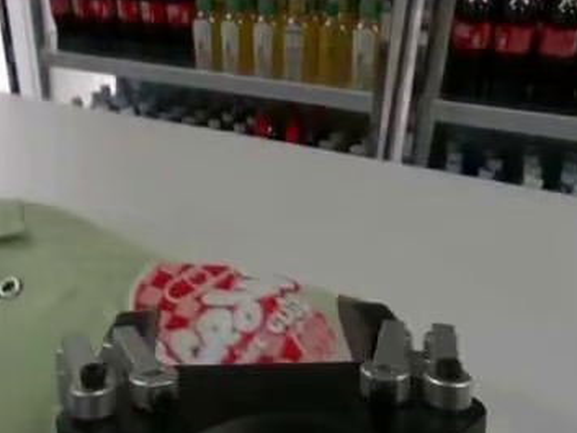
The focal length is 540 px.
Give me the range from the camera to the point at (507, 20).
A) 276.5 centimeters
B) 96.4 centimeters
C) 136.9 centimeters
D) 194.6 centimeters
B

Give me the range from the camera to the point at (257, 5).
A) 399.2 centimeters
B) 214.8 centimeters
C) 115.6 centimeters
C

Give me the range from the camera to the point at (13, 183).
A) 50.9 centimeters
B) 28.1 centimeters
A

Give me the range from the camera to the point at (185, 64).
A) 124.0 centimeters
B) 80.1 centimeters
A

